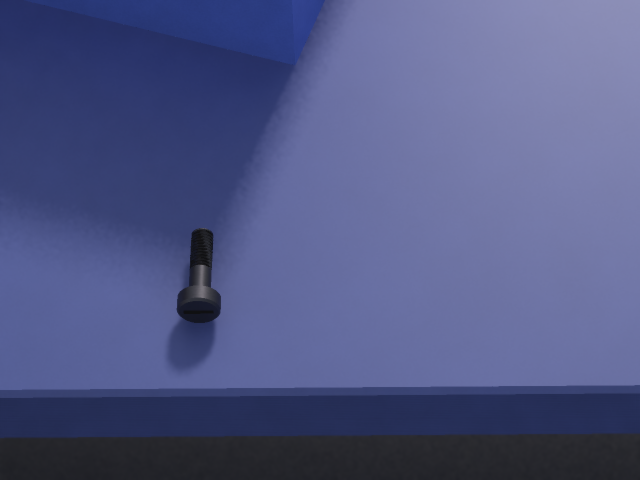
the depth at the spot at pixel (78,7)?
32.5 inches
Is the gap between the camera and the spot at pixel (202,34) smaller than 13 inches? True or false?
False
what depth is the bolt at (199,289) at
28.8 inches
